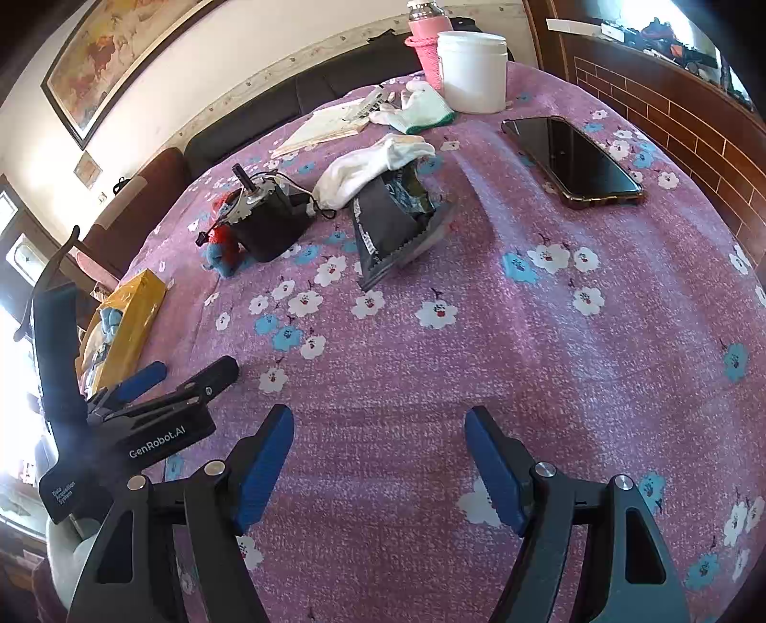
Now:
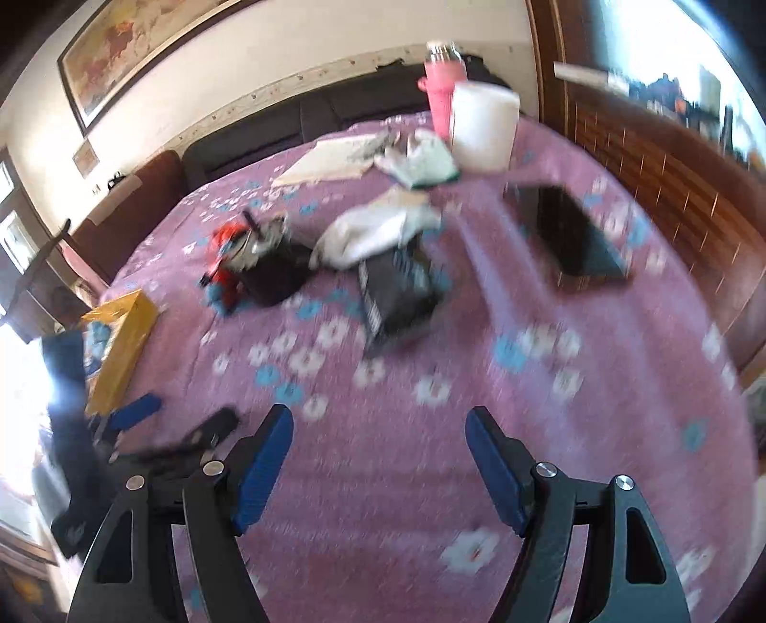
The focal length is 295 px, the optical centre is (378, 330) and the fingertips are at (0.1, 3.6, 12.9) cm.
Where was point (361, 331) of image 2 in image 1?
[359, 265]
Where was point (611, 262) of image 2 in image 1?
[621, 184]
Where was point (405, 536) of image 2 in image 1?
[411, 484]
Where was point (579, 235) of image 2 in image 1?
[583, 160]
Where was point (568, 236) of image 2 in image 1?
[572, 161]
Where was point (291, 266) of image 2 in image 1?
[288, 218]
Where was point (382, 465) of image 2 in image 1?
[384, 401]
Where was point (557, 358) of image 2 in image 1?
[573, 276]
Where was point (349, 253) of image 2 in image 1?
[342, 191]
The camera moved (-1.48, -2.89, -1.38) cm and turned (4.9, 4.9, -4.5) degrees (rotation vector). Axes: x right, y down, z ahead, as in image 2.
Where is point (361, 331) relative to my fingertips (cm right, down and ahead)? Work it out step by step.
Match in image 1: (359, 265)
Lens distortion: small
Corrected for the turn = (359, 265) rotated by (-4.9, -4.9, 4.5) degrees = (338, 288)
Shift in y = 288 − 331 = -43 px
Pixels from centre = 288 − 330 = -42 px
Depth = (focal length × move down − pixels from centre × move ahead) ÷ shift = (295 × (-2.89) − (-42) × (-1.38)) ÷ (-43) = (-852.55 − 57.96) ÷ (-43) = -910.51 ÷ (-43) = 21.2 cm
Right of the camera = (x − centre x) × depth ÷ focal length = (361 − 378) × 21.2 ÷ 295 = -1.2 cm
Down from the camera = (y − centre y) × depth ÷ focal length = (331 − 330) × 21.2 ÷ 295 = 0.1 cm
Offset = (right, down, depth) − fingertips = (-1.2, 0.1, 21.2) − (0.1, 3.6, 12.9) = (-1.3, -3.5, 8.3) cm
Between the fingers? no
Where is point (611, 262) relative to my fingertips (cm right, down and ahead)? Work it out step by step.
Match in image 1: (621, 184)
Lens distortion: too large to triangulate
Depth ≈ 18.6 cm
Right of the camera ≈ 19.7 cm
Down from the camera ≈ -5.7 cm
Offset = (right, down, depth) − fingertips = (19.7, -5.7, 18.6) − (0.1, 3.6, 12.9) = (19.6, -9.3, 5.7) cm
Between the fingers? no
